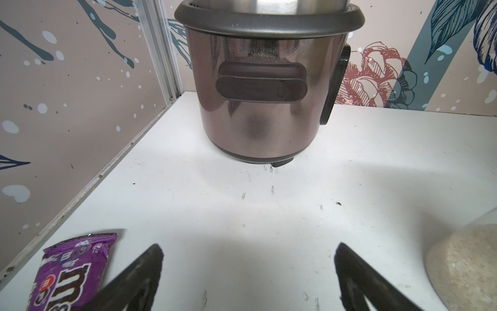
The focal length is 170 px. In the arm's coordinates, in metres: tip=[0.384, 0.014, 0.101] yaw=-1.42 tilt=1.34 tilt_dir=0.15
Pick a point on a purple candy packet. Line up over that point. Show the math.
Purple candy packet: pixel (70, 271)
Where the gripper would land: (246, 297)
Gap right in the picture ≈ -0.155 m
Gap up in the picture ≈ 0.013 m
Picture right, in the arm's axes = (cos(yaw), sin(yaw)) = (cos(-1.42), sin(-1.42)) = (0.150, -0.989)
Picture up, in the arm's axes = (-sin(yaw), cos(yaw)) = (0.989, 0.150)
Move = gap right × picture right + gap up × picture up = -0.155 × (0.150, -0.989) + 0.013 × (0.989, 0.150) = (-0.010, 0.155) m
New position = tip + move = (0.384, 0.014) + (-0.010, 0.155) = (0.374, 0.169) m
Distance to move = √((-0.010)² + 0.155²) = 0.155 m
Already lined up (within 0.02 m)? 0.155 ≥ 0.02, so no
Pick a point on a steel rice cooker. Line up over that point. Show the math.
Steel rice cooker: pixel (257, 89)
Where the gripper would land: (246, 297)
Gap right in the picture ≈ 0.008 m
Gap up in the picture ≈ 0.102 m
Picture right, in the arm's axes = (cos(yaw), sin(yaw)) = (cos(-1.42), sin(-1.42)) = (0.150, -0.989)
Picture up, in the arm's axes = (-sin(yaw), cos(yaw)) = (0.989, 0.150)
Move = gap right × picture right + gap up × picture up = 0.008 × (0.150, -0.989) + 0.102 × (0.989, 0.150) = (0.102, 0.007) m
New position = tip + move = (0.384, 0.014) + (0.102, 0.007) = (0.486, 0.021) m
Distance to move = √(0.102² + 0.007²) = 0.102 m
Already lined up (within 0.02 m)? 0.102 ≥ 0.02, so no
